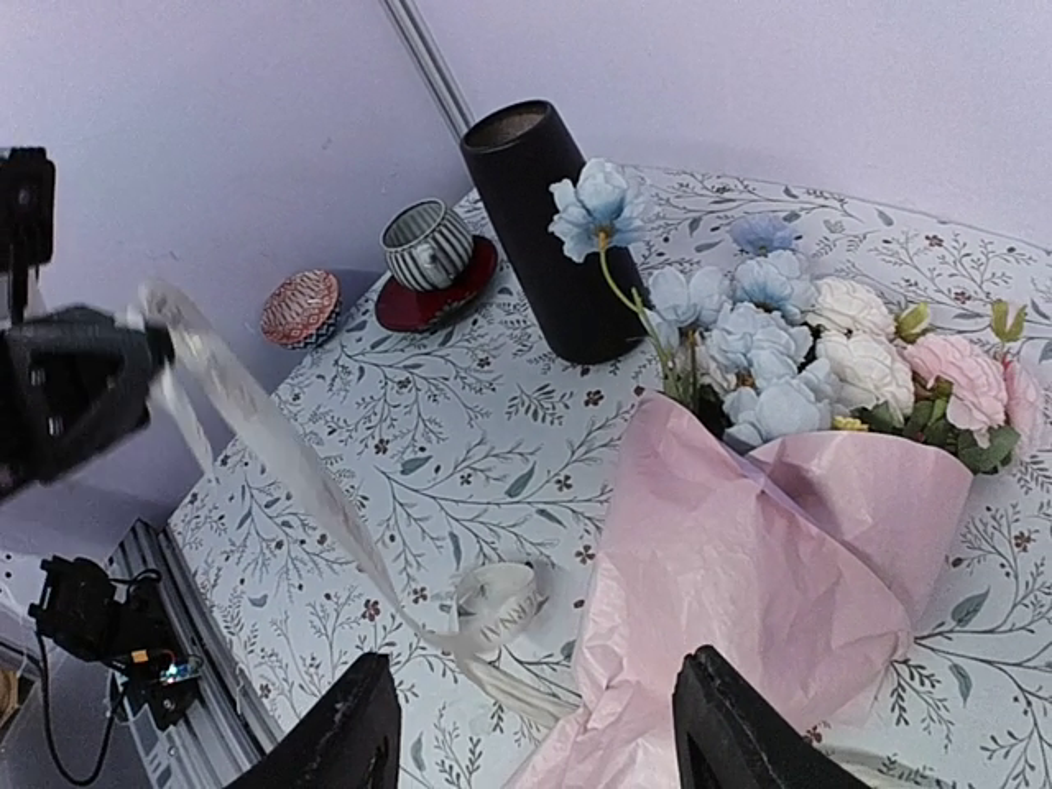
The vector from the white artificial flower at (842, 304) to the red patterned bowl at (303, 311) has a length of 599 millimeters.
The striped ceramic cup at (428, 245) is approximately 97 millimeters in width.
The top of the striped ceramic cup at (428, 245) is 85 millimeters above the table.
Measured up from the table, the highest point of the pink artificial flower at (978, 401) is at 91 millimeters.
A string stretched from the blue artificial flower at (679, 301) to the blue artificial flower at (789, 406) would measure 123 millimeters.
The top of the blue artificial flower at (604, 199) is 192 millimeters above the table.
